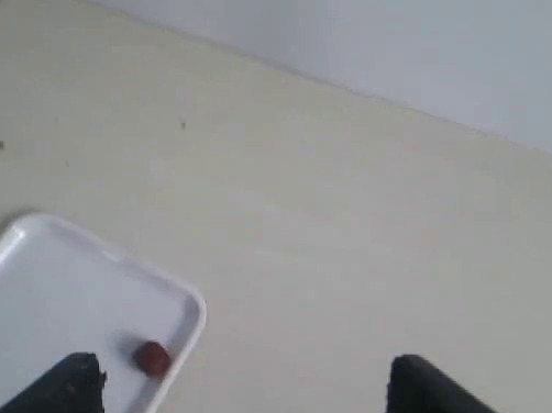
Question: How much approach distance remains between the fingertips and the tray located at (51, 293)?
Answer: 31.5 centimeters.

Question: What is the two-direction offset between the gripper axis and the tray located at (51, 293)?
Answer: Left by 15.8 centimeters, down by 12.8 centimeters.

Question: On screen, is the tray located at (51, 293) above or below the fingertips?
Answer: Above.

